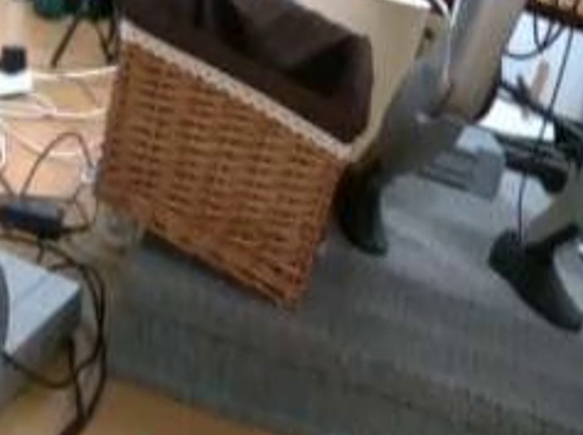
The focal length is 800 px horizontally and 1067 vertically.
Question: Along whichever side is longest, how long is the wicker basket near column 215, row 168? Report lengths in m. Leave out the unit.
Answer: 0.291

